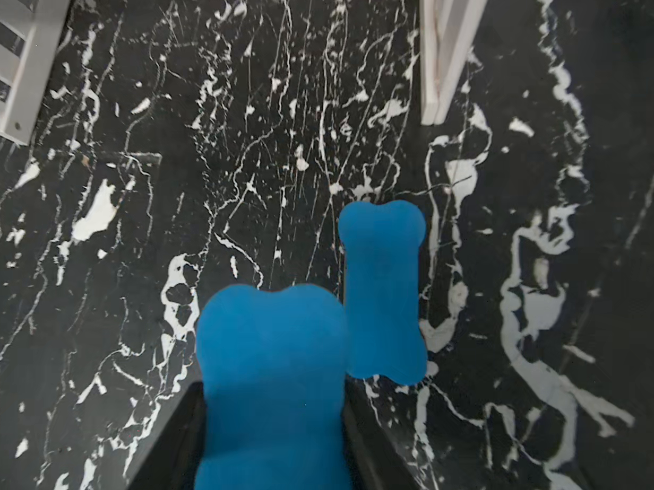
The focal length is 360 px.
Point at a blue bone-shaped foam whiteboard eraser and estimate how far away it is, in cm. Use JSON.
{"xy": [383, 232], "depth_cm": 16.0}
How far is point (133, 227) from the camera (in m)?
0.223
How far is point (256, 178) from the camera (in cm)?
20.6
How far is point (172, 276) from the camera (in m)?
0.206
